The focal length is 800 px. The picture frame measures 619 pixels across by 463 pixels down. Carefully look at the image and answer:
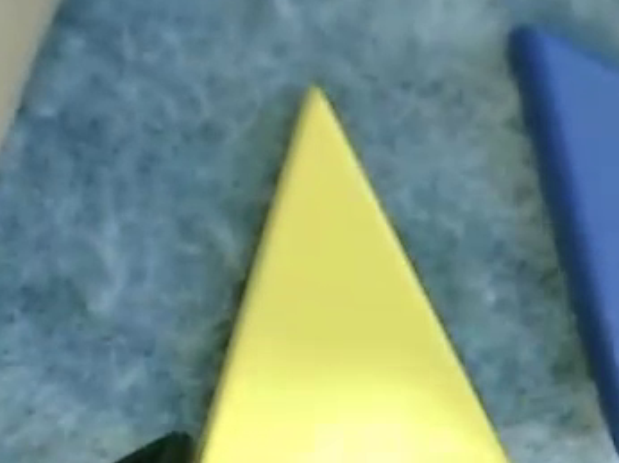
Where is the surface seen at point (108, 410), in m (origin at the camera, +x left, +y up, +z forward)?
(0.031, -0.027, 0.119)

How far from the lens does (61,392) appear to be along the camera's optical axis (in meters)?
0.118

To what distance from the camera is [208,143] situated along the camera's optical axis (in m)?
0.112

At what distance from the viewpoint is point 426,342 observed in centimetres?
11.4

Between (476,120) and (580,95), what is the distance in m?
0.014

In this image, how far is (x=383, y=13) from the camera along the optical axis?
0.362ft

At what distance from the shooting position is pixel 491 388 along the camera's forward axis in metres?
0.125

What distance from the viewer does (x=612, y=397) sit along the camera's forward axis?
0.395 feet

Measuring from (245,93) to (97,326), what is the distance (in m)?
0.040

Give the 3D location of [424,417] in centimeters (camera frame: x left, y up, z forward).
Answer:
(-1.7, -2.7, 11.7)

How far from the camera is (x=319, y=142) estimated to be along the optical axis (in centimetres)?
10.8

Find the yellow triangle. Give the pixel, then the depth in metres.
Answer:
[347,415], 0.115 metres

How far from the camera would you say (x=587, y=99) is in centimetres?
10.8

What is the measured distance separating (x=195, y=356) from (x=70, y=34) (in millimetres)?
48

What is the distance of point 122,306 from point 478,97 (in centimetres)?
5.8
